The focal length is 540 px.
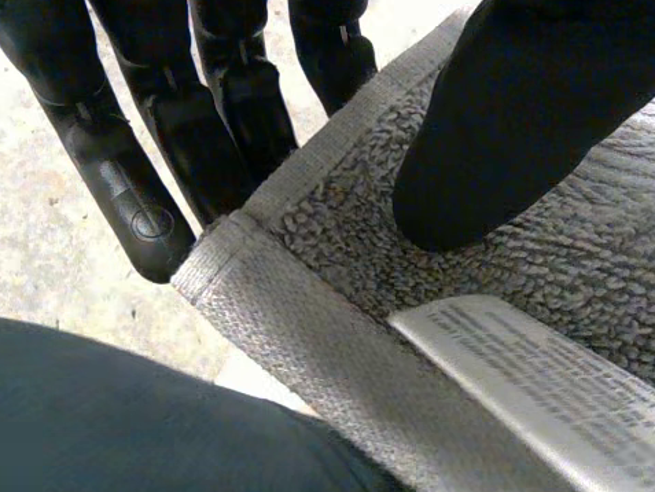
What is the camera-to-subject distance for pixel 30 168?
0.46 metres

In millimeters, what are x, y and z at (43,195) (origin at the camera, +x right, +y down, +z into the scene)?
(-251, -44, 466)

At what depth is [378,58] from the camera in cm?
60.3

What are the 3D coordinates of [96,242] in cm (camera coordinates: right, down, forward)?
(-21.0, -0.3, 48.2)

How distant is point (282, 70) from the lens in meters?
0.56

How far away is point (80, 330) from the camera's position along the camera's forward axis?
474mm

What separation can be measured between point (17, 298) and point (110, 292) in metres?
0.08

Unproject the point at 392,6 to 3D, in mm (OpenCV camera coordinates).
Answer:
(71, -266, 614)

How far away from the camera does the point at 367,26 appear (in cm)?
60.1

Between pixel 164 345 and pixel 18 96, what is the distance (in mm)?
255

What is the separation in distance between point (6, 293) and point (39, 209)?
0.08 metres

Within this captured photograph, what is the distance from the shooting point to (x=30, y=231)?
46.1 centimetres

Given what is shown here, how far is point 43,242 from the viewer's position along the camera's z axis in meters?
0.47

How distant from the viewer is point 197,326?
51.5 centimetres

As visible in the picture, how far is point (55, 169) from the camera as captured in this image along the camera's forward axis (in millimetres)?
471
